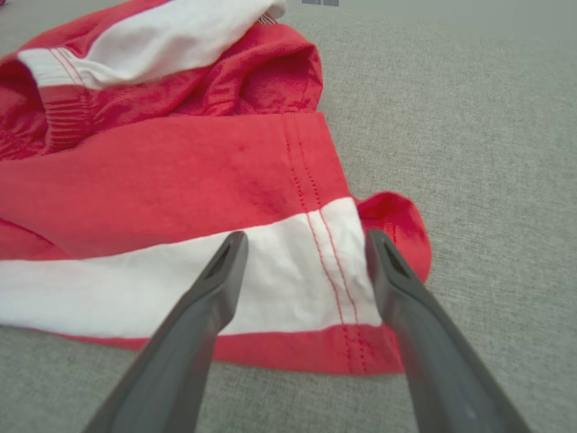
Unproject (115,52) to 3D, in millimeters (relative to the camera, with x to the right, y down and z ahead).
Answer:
(-78, -74, 134)

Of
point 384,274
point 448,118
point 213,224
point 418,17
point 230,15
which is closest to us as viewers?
point 384,274

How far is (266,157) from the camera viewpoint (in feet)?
0.39

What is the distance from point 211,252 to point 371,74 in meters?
0.17

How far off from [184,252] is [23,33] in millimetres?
348

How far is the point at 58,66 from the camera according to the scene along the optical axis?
12.5cm

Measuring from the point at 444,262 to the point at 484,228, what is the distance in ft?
0.09

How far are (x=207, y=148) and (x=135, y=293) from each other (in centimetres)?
6.5

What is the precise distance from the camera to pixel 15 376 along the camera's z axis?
0.11 meters

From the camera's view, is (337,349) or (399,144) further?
(399,144)

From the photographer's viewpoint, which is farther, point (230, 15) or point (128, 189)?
point (230, 15)

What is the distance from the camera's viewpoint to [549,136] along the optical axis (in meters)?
0.16

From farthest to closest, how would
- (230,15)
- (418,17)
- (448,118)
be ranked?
(418,17) > (448,118) > (230,15)

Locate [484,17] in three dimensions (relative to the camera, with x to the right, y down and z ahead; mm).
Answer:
(190, -192, 276)

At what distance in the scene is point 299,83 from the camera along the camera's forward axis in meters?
0.15

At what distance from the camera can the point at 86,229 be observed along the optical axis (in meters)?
0.12

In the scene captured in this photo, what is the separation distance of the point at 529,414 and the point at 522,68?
22.9cm

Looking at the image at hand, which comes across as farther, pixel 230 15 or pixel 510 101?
pixel 510 101

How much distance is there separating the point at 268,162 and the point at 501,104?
16.2cm

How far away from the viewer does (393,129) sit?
0.553 feet

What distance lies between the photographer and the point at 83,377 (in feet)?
0.37

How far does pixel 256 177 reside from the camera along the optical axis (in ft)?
0.39

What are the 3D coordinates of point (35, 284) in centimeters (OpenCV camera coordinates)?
(-10.5, 2.8, 12.3)
